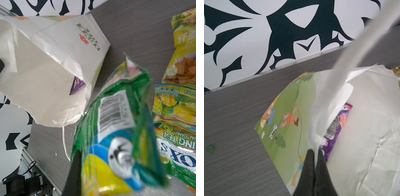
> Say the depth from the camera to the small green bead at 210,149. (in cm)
About 38.3 centimetres from the camera.
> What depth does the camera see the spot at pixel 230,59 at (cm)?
Close to 42.2 centimetres.
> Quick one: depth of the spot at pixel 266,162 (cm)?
Approximately 34.2 centimetres.
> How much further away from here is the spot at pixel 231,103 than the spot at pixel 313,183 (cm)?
It's 37.4 centimetres farther away.
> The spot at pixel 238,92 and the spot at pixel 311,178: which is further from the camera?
The spot at pixel 238,92, it's more distant.
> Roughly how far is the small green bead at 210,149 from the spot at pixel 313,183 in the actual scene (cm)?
44.1 centimetres
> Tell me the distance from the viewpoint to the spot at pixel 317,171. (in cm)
Somewhere near 7.2 centimetres.
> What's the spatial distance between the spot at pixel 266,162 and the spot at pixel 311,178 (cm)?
Around 32.3 centimetres, point to point.
